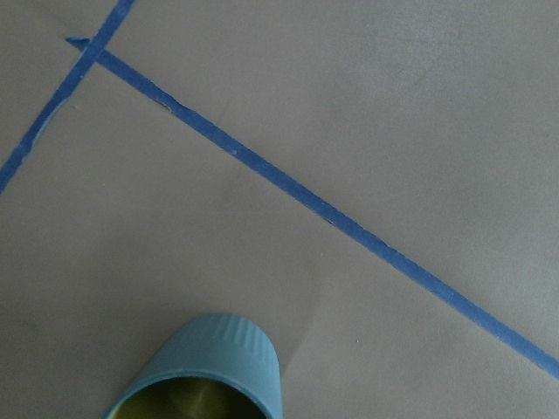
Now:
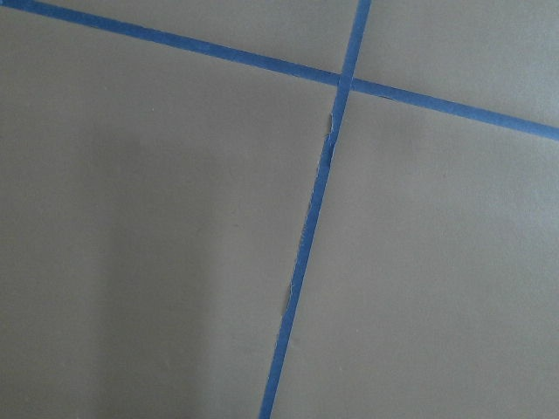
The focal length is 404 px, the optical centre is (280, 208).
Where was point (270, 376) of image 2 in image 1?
out of view
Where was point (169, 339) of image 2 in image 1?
out of view
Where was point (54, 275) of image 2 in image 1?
out of view
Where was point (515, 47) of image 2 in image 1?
out of view
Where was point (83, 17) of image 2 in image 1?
[323, 202]
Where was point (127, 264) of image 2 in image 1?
out of view
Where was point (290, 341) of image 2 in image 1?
out of view
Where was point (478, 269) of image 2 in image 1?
out of view
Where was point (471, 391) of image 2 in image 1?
out of view
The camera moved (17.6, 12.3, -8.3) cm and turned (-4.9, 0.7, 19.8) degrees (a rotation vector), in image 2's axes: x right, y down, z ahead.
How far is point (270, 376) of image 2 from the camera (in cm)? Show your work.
In image 1: out of view, so can't triangulate
Depth ≈ 35.9 cm
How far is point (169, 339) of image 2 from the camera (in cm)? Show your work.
In image 1: out of view, so can't triangulate
Depth ≈ 35.4 cm
